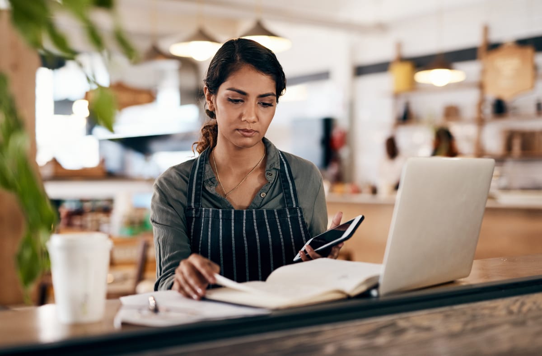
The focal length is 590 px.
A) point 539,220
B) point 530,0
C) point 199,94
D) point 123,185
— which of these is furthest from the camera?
point 123,185

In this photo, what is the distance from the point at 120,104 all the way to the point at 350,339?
7.07 metres

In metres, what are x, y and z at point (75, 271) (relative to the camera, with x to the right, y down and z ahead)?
(-0.34, 0.16, 1.02)

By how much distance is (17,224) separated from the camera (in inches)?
144

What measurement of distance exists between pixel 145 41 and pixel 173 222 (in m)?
8.80

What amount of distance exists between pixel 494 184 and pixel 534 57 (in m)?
1.99

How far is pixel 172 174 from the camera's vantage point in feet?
6.20

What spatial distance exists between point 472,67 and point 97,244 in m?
7.74

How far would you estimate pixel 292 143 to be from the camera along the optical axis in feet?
33.5

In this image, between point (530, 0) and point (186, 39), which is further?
point (530, 0)

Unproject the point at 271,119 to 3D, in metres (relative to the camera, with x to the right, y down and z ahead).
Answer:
(0.00, -0.19, 1.90)

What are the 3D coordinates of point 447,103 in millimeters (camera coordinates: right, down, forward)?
(2489, -1046, 8305)

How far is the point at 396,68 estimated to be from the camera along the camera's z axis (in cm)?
855

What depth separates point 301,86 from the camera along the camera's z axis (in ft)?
33.5

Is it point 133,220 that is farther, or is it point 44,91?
point 44,91

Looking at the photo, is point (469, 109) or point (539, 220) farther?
point (469, 109)

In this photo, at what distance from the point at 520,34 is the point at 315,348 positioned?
24.4 ft

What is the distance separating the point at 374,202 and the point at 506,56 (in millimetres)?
2994

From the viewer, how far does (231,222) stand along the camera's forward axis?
1.86m

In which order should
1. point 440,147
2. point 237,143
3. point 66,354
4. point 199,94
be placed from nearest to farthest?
point 66,354 < point 237,143 < point 199,94 < point 440,147

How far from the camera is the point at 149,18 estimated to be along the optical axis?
9570 millimetres

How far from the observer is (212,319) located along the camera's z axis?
3.32 feet

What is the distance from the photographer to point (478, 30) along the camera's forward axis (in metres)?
7.87
